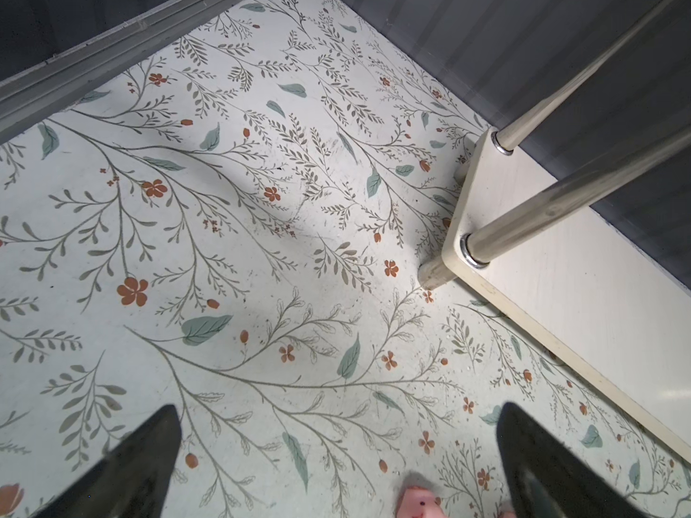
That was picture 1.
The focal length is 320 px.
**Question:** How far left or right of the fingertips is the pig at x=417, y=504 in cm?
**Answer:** right by 5.4 centimeters

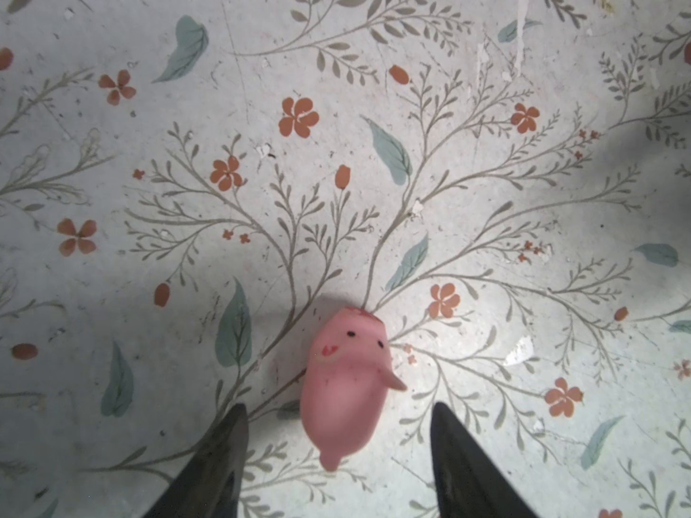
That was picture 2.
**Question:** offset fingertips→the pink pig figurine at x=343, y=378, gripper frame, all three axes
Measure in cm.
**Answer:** right by 0.2 centimeters, up by 0.2 centimeters, forward by 1.3 centimeters

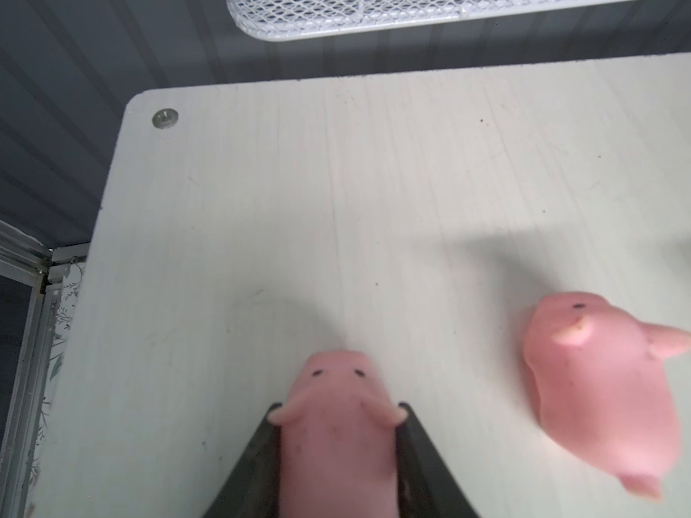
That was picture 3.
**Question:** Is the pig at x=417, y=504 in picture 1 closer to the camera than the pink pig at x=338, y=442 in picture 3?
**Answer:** no

